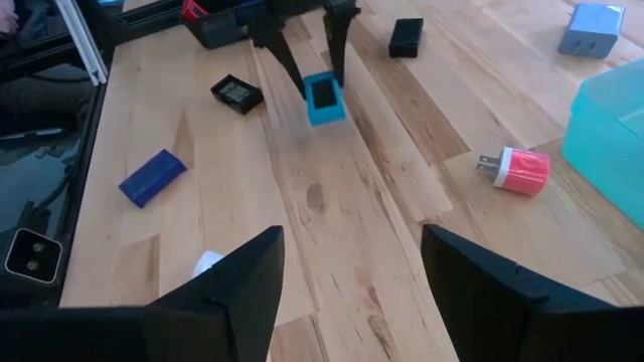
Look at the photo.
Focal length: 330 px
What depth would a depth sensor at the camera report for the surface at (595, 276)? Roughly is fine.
Estimated at 227mm.

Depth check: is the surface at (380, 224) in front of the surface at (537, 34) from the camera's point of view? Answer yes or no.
Yes.

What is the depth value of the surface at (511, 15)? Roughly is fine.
I'd say 414mm.

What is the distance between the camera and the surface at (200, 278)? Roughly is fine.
68mm, roughly.

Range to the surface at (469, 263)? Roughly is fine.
Roughly 77mm.

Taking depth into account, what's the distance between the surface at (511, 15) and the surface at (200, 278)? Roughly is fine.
Straight line: 493mm.

